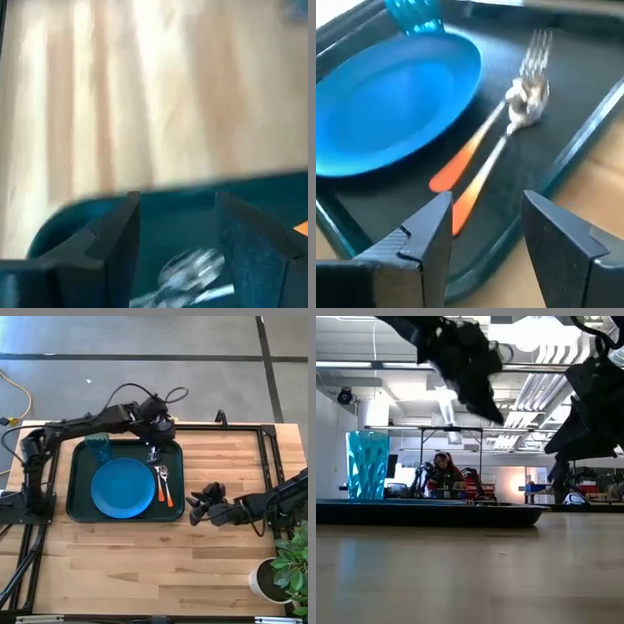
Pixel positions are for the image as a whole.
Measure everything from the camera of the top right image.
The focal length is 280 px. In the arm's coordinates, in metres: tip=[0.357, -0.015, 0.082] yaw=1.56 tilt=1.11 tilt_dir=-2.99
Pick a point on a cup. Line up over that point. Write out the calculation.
Cup: pixel (413, 15)
Spot straight below the gripper: (528, 278)
Error right in the image ~ -0.103 m
Error up in the image ~ 0.368 m
Image right, in the arm's axes = (cos(yaw), sin(yaw)) = (cos(1.56), sin(1.56)) = (0.011, 1.000)
Image up, in the arm's axes = (-sin(yaw), cos(yaw)) = (-1.000, 0.011)
Move = error right * image right + error up * image up = -0.103 * (0.011, 1.000) + 0.368 * (-1.000, 0.011) = (-0.369, -0.099) m
Goal = tip + move = (0.357, -0.015) + (-0.369, -0.099) = (-0.012, -0.114) m
Length of the move = sqrt((-0.369)**2 + (-0.099)**2) = 0.382 m
Lined up before moving (within 0.02 m)? 0.382 >= 0.02, so no
